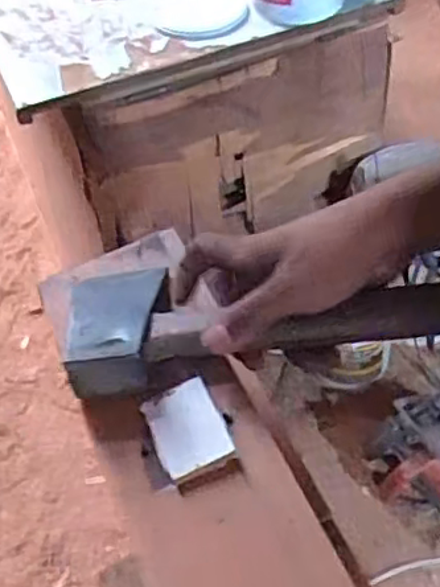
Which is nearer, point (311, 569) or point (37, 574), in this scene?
point (311, 569)

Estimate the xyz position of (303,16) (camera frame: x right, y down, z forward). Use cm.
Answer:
(14.6, -48.6, 131.6)

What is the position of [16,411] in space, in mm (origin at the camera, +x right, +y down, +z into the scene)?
(-447, 259, 1707)

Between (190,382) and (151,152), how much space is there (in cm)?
97.6

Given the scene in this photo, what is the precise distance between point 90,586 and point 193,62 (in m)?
0.95

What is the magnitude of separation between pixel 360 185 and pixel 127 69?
59.4cm

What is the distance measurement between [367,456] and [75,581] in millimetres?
587

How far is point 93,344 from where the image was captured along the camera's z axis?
498 millimetres

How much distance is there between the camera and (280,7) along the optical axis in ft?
4.19

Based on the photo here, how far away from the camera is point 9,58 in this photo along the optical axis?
1.29 metres

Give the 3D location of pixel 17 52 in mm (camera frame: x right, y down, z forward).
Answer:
(-346, -413, 1303)

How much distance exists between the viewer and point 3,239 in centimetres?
210.4

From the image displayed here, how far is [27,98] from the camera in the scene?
125.2 cm

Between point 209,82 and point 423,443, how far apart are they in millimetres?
740

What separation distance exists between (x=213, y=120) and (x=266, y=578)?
1.07 meters

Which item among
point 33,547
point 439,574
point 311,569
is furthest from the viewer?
point 33,547

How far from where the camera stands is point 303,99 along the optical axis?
142.7cm

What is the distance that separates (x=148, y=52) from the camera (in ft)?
4.29

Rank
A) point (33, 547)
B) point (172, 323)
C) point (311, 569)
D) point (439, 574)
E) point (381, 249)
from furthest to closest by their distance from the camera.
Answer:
point (33, 547)
point (439, 574)
point (172, 323)
point (381, 249)
point (311, 569)

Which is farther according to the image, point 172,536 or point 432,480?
point 432,480

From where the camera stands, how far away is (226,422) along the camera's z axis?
480 mm

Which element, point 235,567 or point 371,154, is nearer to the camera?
point 235,567

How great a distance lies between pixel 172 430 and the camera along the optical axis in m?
0.48
